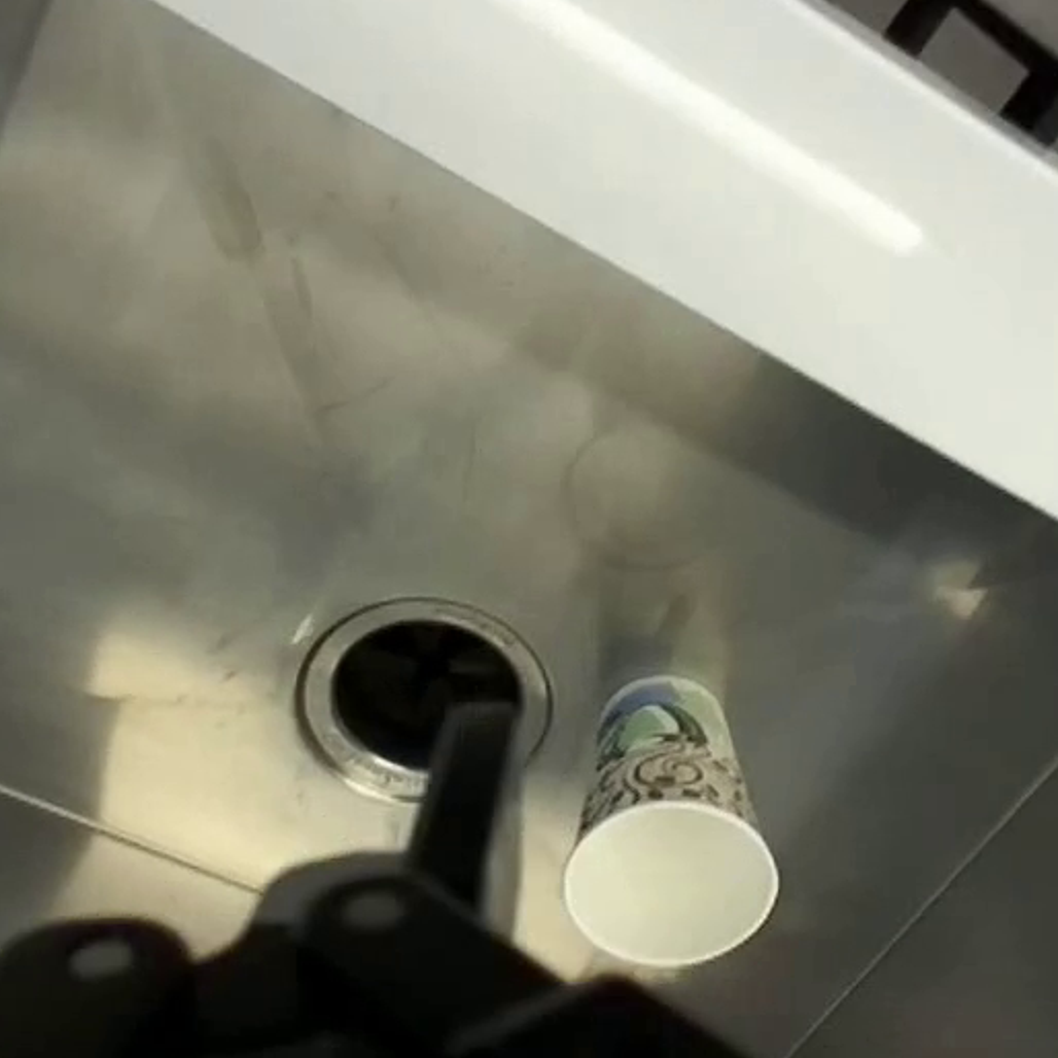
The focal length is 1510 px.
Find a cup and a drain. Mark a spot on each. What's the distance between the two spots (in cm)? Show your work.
Cup: at (667, 877), depth ≈ 66.3 cm
Drain: at (420, 657), depth ≈ 69.3 cm
Offset in the image plane ≈ 14.8 cm
Depth offset = 69.3 − 66.3 = 3.0 cm
Straight-line distance = √(offset in the image plane² + depth offset²) = √(14.8² + 3.0²) = 15.1 cm
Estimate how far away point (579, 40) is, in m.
0.397
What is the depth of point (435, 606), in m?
0.671
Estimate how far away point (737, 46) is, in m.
0.401
